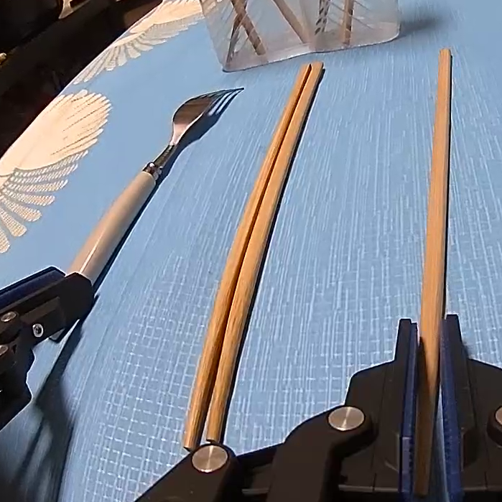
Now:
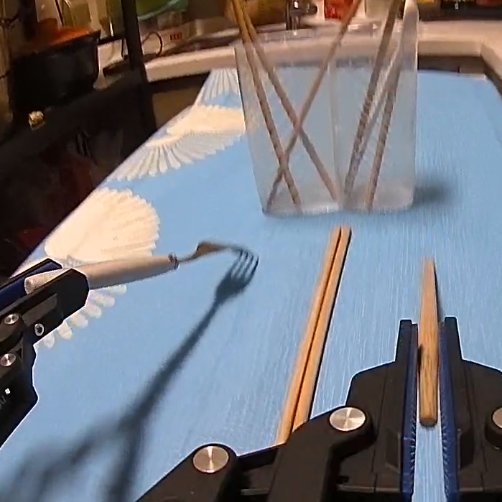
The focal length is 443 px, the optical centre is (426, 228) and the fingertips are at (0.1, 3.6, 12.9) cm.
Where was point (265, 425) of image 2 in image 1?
[199, 300]
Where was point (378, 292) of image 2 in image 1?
[354, 125]
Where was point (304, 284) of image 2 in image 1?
[263, 129]
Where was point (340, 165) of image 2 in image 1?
[309, 10]
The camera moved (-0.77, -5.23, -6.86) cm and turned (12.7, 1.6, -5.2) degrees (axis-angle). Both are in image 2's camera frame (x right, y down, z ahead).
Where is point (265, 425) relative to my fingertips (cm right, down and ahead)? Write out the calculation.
Match in image 1: (199, 300)
Lens distortion: large, but it has little effect on this depth
Without the rotation = (199, 300) rotated by (-12.7, -1.6, 5.2) degrees = (158, 384)
Shift in x = 158 - 265 = -107 px
Pixels from centre = 158 - 426 = -268 px
Depth = (focal length · move right - pixels from centre · move ahead) / shift = (443 · (-0.77) - (-268) · (-6.86)) / (-107) = (-341.11 - 1838.48) / (-107) = -2179.59 / (-107) = 20.4 cm
Right of the camera ≈ -8.4 cm
Down from the camera ≈ 10.3 cm
From the fingertips = (right, down, depth) - fingertips = (-8.4, 10.3, 20.4) - (0.1, 3.6, 12.9) = (-8.5, 6.7, 7.5) cm
Would closing now pinch that exact spot? no
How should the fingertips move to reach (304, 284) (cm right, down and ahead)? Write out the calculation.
Match in image 1: (263, 129)
Lens distortion: too large to triangulate
Estimated depth ≈ 30.3 cm
Right of the camera ≈ -8.6 cm
Down from the camera ≈ 4.0 cm
From the fingertips = (right, down, depth) - fingertips = (-8.6, 4.0, 30.3) - (0.1, 3.6, 12.9) = (-8.7, 0.4, 17.4) cm
Would closing now pinch that exact spot? no
